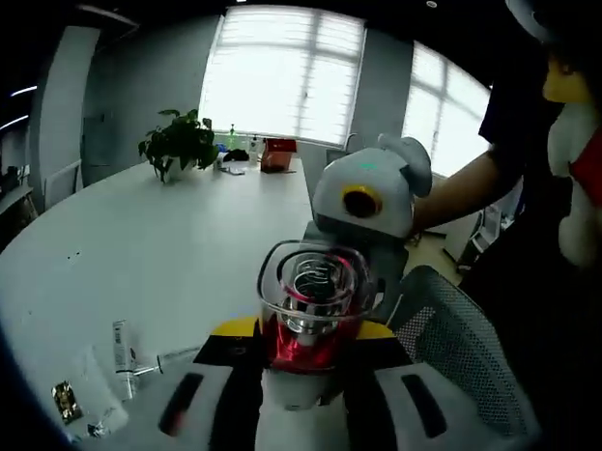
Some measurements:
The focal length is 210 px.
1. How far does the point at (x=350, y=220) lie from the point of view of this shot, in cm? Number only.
14.9
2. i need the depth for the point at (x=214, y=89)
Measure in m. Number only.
1.847
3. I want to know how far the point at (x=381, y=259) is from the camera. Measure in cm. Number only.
15.5
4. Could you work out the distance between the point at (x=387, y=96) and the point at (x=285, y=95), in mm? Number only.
1223
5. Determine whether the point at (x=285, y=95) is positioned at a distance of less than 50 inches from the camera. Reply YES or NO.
NO
